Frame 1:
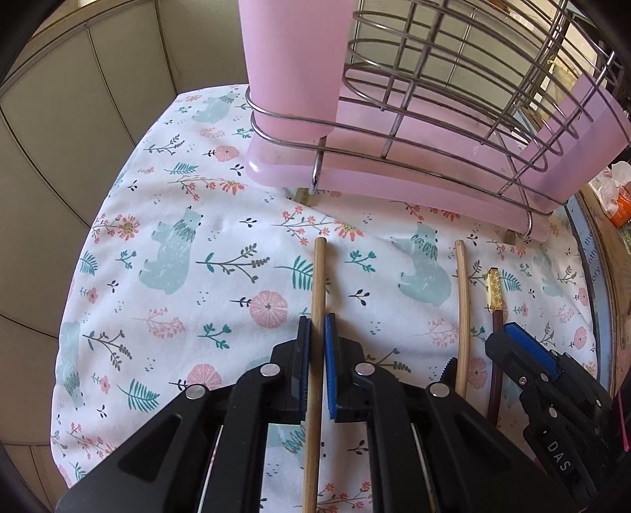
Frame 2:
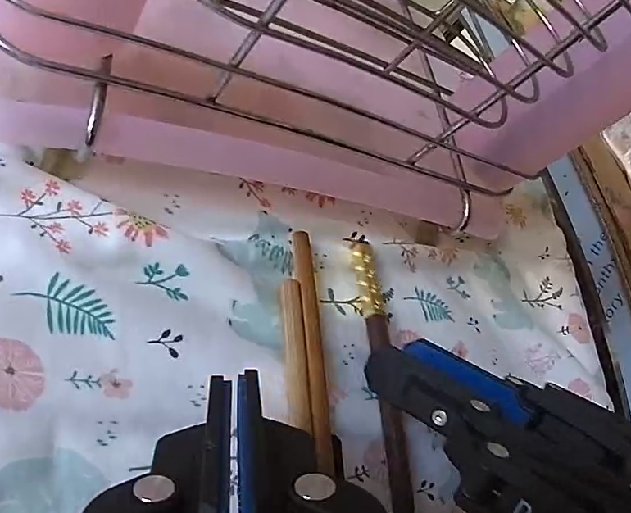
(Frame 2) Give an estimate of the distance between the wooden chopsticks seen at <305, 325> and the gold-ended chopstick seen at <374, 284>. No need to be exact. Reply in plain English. It's about 48 millimeters.
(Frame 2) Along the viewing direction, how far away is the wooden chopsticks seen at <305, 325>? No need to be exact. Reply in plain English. Roughly 185 millimeters from the viewpoint.
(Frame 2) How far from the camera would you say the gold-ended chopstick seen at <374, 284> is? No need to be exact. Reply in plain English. The depth is 221 millimeters.
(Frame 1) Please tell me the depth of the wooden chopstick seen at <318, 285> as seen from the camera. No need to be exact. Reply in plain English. Estimated at 132 millimeters.
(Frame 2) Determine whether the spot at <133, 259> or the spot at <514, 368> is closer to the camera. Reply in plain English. Should be the spot at <133, 259>.
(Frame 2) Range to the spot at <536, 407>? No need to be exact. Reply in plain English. Its depth is about 181 millimeters.
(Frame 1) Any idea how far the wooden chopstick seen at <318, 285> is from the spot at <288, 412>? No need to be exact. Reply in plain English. Straight line: 76 millimeters.
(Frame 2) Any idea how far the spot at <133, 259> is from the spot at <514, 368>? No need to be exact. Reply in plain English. 207 millimeters
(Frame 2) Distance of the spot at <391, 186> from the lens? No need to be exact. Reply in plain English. Looks like 212 millimeters.
